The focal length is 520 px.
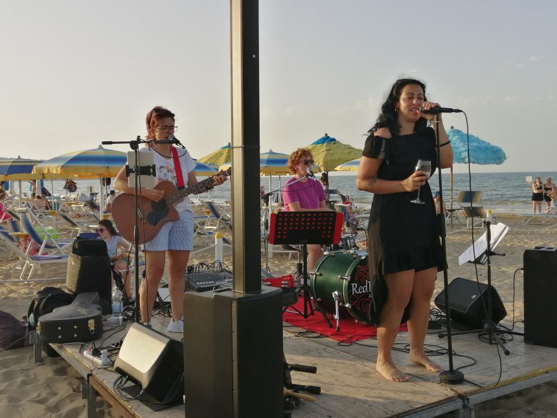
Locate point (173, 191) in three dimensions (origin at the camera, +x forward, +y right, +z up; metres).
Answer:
(4.05, -0.82, 0.14)

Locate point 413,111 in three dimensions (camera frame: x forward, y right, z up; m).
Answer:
(3.06, 0.79, 0.57)

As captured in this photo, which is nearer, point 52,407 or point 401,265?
point 401,265

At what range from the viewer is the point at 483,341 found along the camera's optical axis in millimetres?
4016

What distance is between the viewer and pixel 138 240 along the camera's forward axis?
3969 mm

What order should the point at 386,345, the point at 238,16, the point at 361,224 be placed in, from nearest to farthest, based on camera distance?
1. the point at 238,16
2. the point at 386,345
3. the point at 361,224

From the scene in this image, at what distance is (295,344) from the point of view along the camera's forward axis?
13.4 feet

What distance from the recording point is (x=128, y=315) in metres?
4.98

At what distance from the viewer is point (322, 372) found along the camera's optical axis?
339 centimetres

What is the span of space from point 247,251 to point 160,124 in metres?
2.04

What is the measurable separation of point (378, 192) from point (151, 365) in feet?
5.34

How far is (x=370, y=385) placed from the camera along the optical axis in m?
3.12

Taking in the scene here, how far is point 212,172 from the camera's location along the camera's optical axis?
16922 millimetres

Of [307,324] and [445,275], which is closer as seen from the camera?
[445,275]

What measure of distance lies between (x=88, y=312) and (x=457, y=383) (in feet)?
9.24

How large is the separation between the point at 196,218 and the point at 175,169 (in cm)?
842

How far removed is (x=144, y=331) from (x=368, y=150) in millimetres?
1708

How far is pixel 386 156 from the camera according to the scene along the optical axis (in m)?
3.06

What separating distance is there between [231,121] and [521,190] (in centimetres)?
4660

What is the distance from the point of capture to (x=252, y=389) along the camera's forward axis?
216 cm

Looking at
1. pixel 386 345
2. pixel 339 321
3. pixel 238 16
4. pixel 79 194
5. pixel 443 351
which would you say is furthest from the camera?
pixel 79 194

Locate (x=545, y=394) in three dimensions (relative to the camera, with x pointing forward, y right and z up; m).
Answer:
(3.70, 1.90, -1.32)
